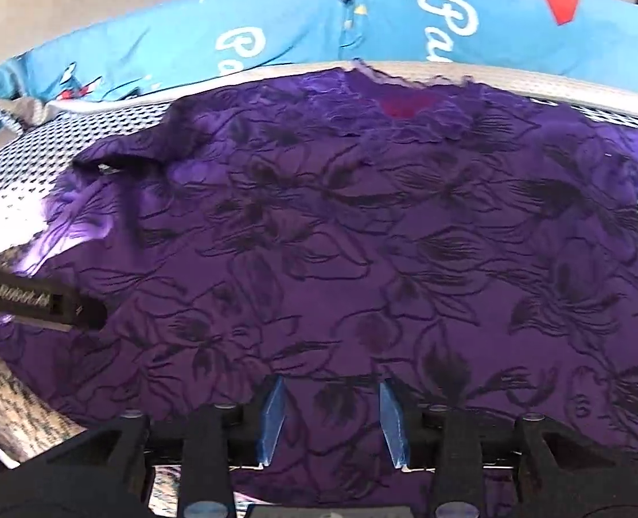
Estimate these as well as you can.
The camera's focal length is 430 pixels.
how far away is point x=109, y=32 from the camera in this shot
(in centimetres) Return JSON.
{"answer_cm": 66.8}
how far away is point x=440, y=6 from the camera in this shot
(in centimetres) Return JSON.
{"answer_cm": 52.0}
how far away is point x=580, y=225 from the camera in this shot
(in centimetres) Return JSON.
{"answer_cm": 27.3}
